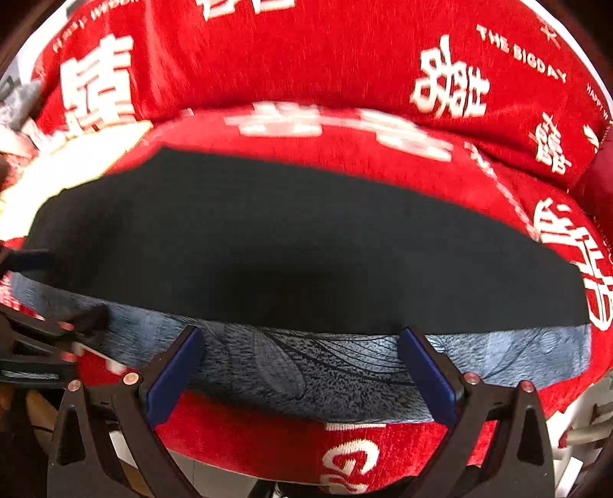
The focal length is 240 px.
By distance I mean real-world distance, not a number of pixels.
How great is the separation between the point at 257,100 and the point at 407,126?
0.28m

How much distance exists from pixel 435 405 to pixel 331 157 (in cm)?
24.5

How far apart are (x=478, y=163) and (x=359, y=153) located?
242mm

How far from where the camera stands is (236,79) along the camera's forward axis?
1.084ft

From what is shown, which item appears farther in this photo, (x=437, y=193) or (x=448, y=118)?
(x=448, y=118)

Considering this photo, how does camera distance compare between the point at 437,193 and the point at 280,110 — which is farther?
the point at 280,110

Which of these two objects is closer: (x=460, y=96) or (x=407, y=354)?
(x=407, y=354)

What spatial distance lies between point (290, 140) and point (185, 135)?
0.19m

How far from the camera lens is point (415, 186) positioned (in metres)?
0.22

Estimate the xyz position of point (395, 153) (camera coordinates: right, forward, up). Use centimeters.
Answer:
(12.1, 26.3, 13.7)

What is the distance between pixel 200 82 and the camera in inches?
13.07

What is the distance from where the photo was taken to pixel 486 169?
28.8 centimetres

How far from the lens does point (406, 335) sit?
10.4 cm

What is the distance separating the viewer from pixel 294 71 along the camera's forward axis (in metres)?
0.31

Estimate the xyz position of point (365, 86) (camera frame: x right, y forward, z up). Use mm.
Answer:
(112, 319, 304)

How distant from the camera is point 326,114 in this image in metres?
0.35

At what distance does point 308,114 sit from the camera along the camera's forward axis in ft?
1.15
